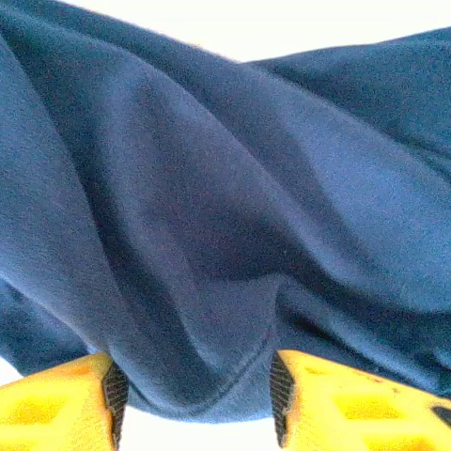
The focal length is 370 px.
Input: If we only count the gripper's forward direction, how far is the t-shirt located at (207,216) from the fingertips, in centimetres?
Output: 7.8 cm
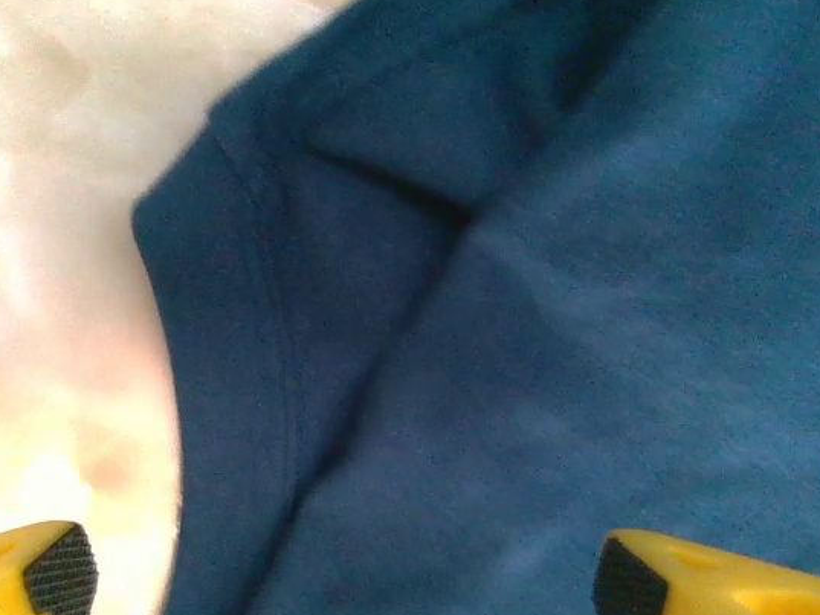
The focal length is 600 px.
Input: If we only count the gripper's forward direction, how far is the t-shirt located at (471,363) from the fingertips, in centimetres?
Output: 4.3 cm
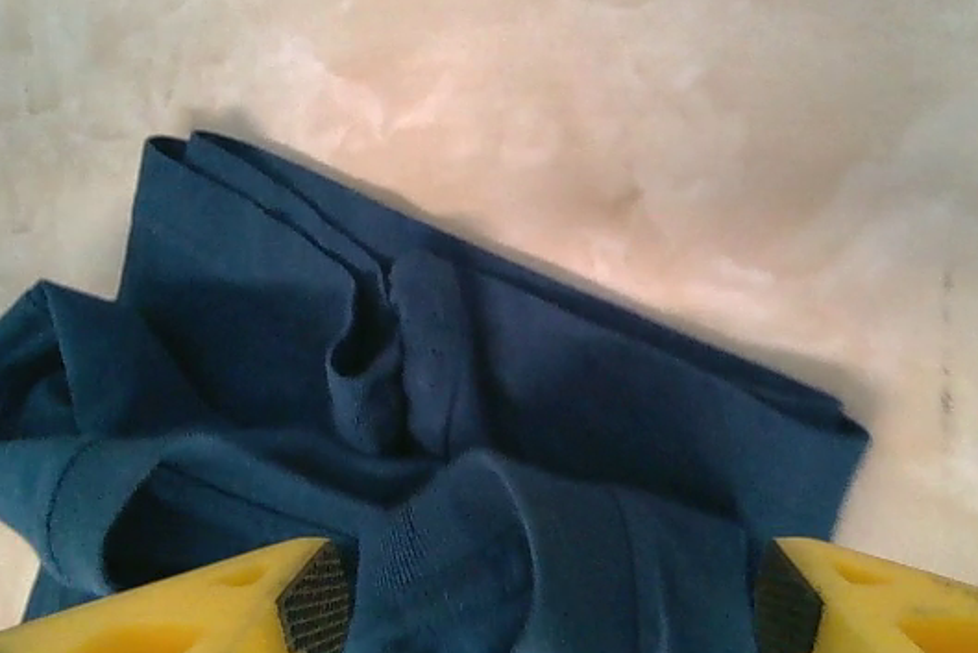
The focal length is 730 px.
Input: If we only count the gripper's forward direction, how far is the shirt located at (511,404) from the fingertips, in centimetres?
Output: 7.9 cm
